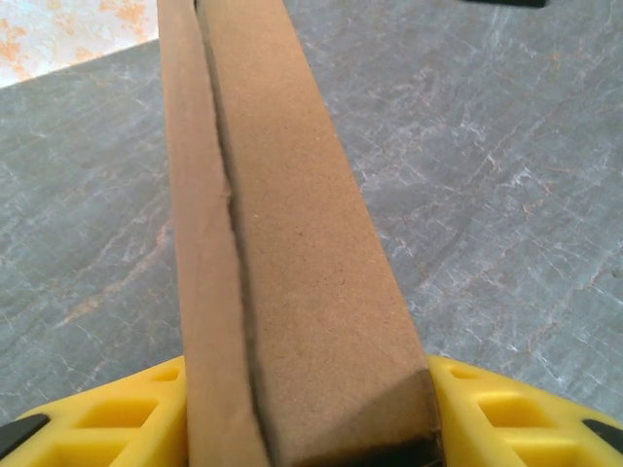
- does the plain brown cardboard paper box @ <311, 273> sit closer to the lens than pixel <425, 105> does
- Yes.
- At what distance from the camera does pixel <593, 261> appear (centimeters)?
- Its depth is about 28.9 centimeters.
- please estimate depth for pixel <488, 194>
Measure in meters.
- Its depth is about 0.325 meters.
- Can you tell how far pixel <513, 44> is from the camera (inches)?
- The camera is 16.8 inches from pixel <513, 44>.
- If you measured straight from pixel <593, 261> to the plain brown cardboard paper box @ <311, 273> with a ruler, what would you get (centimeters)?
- Estimated: 30.0 centimeters.
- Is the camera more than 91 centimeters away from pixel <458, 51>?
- No.
